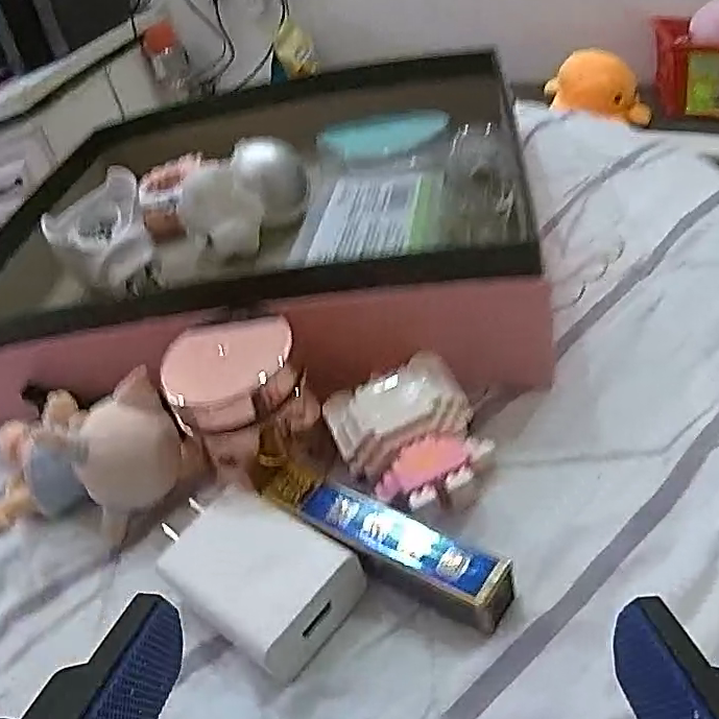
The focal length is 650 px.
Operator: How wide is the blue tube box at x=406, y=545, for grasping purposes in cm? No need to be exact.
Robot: Roughly 2 cm.
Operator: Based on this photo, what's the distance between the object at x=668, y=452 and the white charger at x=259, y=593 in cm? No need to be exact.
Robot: It comes to 13 cm.
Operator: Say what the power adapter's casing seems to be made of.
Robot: Hard plastic
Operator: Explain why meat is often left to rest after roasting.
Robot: Resting helps the meat hold on to its juices when it is sliced.
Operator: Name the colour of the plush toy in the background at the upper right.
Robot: Orange
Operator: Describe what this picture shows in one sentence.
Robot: A gripper's two jaws reach toward a charger, a narrow box and small toy-like items lying on a striped cloth beside a larger open box of odds and ends.
